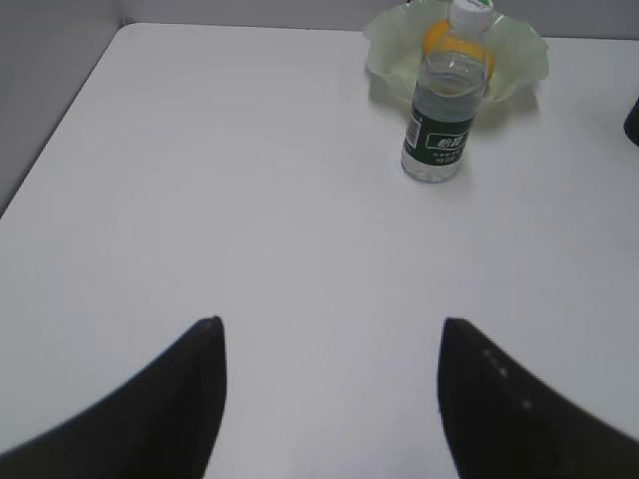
How far should the end effector advance along its axis to be level with the bottle at pixel (x=453, y=74)? Round it. Spell it out. -> Thirty-three centimetres
What move in the plane normal to the approach direction makes the tool tip face the bottle at pixel (x=453, y=74) head-on? Round it. Spell it out. -> Eleven centimetres right, four centimetres up
